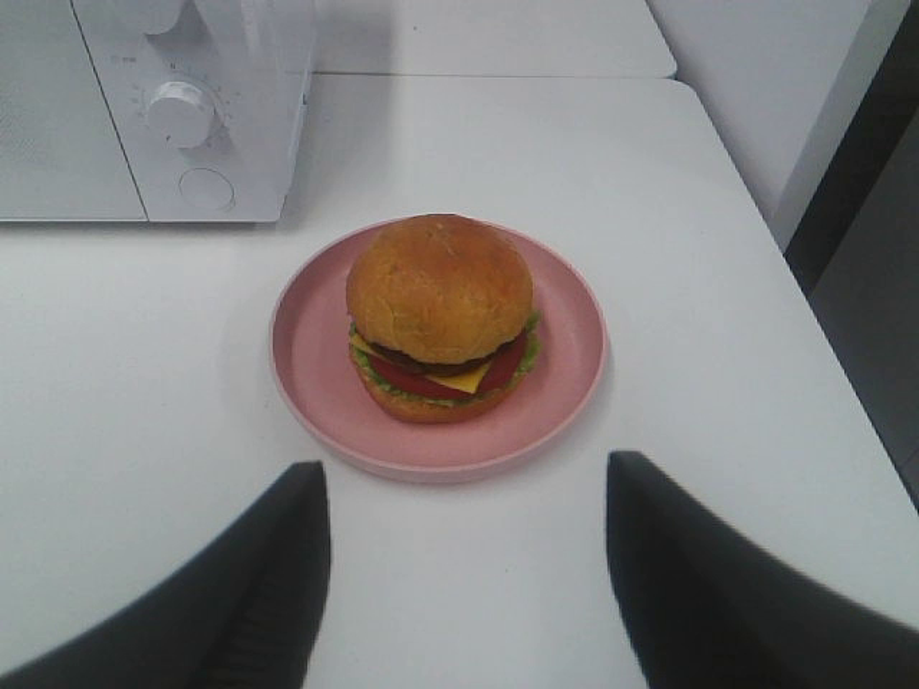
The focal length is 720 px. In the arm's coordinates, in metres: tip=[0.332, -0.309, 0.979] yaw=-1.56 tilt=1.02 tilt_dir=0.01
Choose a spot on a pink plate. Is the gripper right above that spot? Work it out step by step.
Pink plate: pixel (569, 385)
Spot straight below the gripper: below the image
Gap right in the image ≈ 0.074 m
Gap up in the image ≈ 0.185 m
Image right, in the arm's axes = (cos(yaw), sin(yaw)) = (cos(-1.56), sin(-1.56)) = (0.011, -1.000)
Image up, in the arm's axes = (-sin(yaw), cos(yaw)) = (1.000, 0.011)
Move = gap right × image right + gap up × image up = 0.074 × (0.011, -1.000) + 0.185 × (1.000, 0.011) = (0.186, -0.072) m
New position = tip + move = (0.332, -0.309) + (0.186, -0.072) = (0.518, -0.381) m
Distance to move = √(0.186² + (-0.072)²) = 0.199 m
Lined up (within 0.02 m)? 0.199 ≥ 0.02, so no
